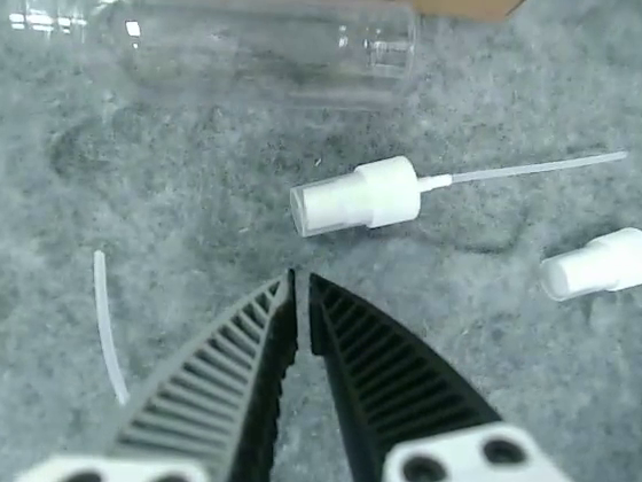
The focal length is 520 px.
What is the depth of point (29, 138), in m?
0.154
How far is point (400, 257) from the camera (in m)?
0.176
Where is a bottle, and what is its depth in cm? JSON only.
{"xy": [175, 40], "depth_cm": 16.5}
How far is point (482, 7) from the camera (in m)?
0.189
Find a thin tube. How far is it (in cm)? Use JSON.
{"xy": [99, 258], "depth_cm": 15.5}
